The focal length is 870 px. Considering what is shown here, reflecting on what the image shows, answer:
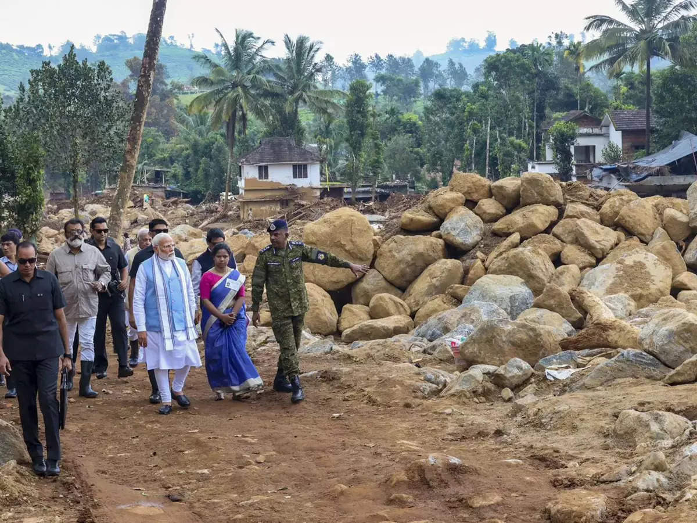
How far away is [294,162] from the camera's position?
4772 cm

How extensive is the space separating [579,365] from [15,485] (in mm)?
5467

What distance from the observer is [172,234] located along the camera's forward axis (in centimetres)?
2600

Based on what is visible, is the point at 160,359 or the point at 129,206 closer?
the point at 160,359

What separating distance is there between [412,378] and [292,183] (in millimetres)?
39603

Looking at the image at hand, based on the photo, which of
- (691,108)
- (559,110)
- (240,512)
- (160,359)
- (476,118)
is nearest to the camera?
(240,512)

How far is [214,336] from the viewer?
855 centimetres

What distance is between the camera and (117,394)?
29.6ft

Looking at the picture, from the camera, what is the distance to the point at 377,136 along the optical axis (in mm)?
48438

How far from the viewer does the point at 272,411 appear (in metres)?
8.17

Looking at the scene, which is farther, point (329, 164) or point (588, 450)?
point (329, 164)

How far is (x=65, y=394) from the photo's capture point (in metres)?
6.64

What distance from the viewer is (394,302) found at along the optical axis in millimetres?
13883

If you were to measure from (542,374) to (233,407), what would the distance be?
2996 mm

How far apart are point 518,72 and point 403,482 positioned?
5550cm

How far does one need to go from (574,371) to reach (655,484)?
11.5 ft

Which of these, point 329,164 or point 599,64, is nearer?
point 599,64

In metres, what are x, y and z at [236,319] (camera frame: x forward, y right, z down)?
(8.54, -1.10, 0.57)

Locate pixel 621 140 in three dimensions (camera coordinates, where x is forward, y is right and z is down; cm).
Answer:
(4772, 1500, -661)

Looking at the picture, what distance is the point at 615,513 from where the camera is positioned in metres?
4.59

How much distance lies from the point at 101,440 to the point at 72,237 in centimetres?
226

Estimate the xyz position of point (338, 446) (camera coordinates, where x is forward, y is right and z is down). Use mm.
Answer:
(6730, -74, 1428)

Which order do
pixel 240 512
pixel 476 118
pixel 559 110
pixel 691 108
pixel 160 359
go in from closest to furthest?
pixel 240 512
pixel 160 359
pixel 691 108
pixel 476 118
pixel 559 110
